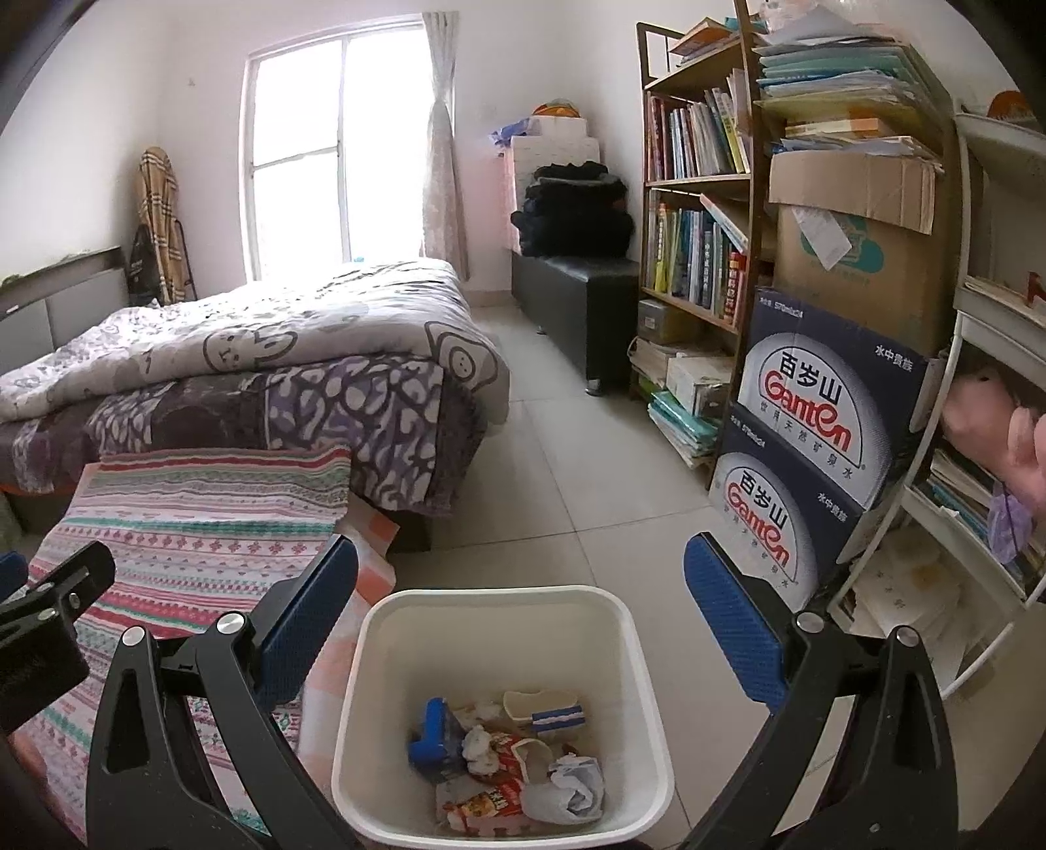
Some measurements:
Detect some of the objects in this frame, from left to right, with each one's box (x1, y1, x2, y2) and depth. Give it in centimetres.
white trash bin: [332, 586, 674, 850]; 34.7 cm
grey curtain: [422, 12, 469, 280]; 215.3 cm
black folded clothes: [511, 162, 634, 257]; 154.7 cm
black leather bench: [512, 252, 639, 395]; 112.3 cm
brown cardboard box: [637, 299, 702, 345]; 101.7 cm
brown cardboard box: [666, 353, 735, 420]; 80.4 cm
blue cardboard box: [739, 289, 945, 509]; 42.5 cm

